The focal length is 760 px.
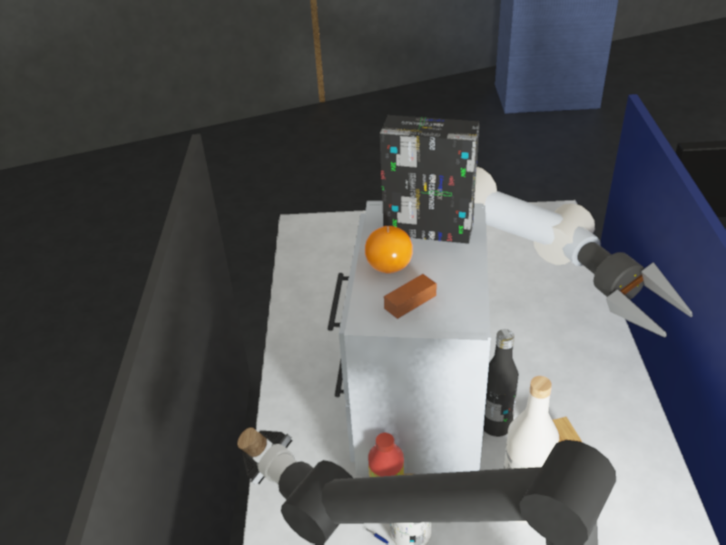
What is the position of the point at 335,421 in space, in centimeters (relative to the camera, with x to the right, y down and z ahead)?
(-5.3, 28.1, 143.8)

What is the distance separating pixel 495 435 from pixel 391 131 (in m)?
0.593

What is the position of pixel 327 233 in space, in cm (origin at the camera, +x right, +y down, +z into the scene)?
(-9.0, -9.7, 189.7)

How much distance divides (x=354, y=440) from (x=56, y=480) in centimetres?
121.8

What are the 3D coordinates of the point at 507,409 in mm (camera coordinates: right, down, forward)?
(257, 243, 1346)

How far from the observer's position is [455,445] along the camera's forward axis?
1.260 metres

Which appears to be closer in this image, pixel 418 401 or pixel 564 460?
pixel 564 460

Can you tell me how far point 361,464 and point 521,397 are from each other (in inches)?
13.83

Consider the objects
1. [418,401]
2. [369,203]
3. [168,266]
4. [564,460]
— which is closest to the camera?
[564,460]

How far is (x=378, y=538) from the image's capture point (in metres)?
1.239

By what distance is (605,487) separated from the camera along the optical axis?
0.790 m

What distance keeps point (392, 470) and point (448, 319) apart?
27.7 cm

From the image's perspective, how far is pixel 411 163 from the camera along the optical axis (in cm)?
120.0

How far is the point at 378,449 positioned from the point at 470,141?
506mm

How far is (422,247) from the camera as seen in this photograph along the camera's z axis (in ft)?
4.182

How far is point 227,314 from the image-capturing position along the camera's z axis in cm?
205.1

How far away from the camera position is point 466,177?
3.916 feet

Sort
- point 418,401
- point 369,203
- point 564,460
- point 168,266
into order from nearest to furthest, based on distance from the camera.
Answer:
point 564,460
point 418,401
point 369,203
point 168,266

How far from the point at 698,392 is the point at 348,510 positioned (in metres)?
0.850

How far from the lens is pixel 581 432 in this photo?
139.1 cm

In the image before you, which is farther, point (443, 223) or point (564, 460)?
point (443, 223)

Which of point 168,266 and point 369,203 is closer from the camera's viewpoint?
point 369,203

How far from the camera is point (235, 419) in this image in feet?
6.873
